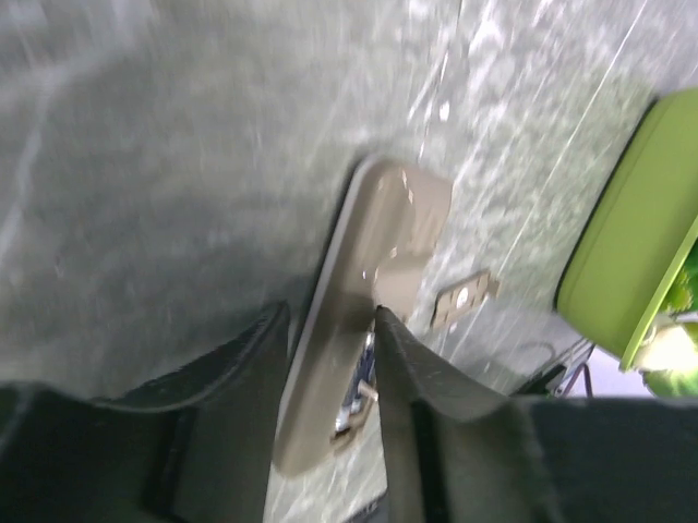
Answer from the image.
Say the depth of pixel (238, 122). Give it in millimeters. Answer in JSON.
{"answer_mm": 112}
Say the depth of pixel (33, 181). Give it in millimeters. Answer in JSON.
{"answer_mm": 86}
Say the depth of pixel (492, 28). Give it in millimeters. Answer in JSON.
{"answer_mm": 171}
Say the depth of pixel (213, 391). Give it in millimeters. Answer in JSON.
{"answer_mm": 74}
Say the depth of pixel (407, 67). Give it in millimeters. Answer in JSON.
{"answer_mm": 147}
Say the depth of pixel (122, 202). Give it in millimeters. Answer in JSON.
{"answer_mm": 100}
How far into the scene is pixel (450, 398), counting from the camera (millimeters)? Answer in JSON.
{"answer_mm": 72}
